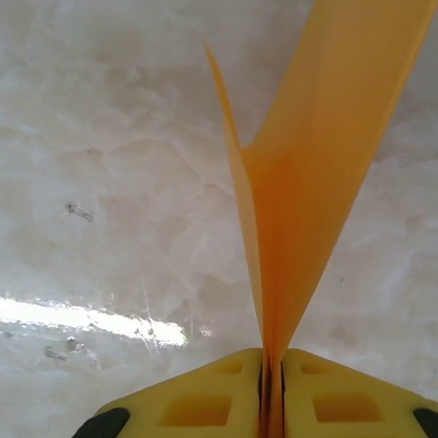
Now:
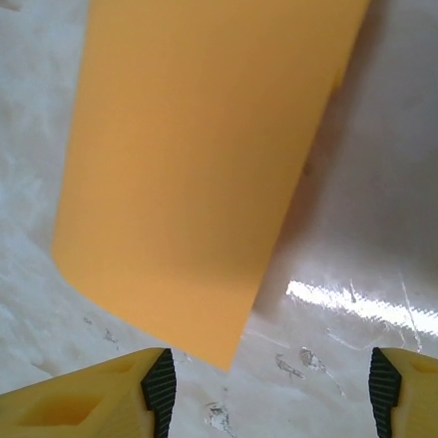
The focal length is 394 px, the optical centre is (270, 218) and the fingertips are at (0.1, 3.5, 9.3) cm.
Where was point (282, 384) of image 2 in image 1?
[48, 369]
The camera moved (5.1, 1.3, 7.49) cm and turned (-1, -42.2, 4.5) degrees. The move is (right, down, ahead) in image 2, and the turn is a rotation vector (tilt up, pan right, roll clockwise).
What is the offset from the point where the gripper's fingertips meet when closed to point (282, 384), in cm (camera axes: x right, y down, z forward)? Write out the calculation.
Same point in image 1: (48, 369)
Lens distortion: small
Without the rotation = (48, 369) rotated by (1, 42.2, -4.5) degrees = (370, 351)
Disparity in x = 370 − 282 = 88 px
Pixels from centre = 370 − 270 = 100 px
Depth = (focal length × move right − pixels from centre × move ahead) ÷ disparity = (394 × 5.1 − 100 × 7.49) ÷ 88 = (2009.4 − 749) ÷ 88 = 1260.4 ÷ 88 = 14.3 cm
Right of the camera = (x − centre x) × depth ÷ focal length = (282 − 270) × 14.3 ÷ 394 = 0.4 cm
Down from the camera = (y − centre y) × depth ÷ focal length = (384 − 218) × 14.3 ÷ 394 = 6.0 cm
Offset = (right, down, depth) − fingertips = (0.4, 6.0, 14.3) − (0.1, 3.5, 9.3) = (0.3, 2.5, 5.0) cm
Is that point where the fingertips would close? no
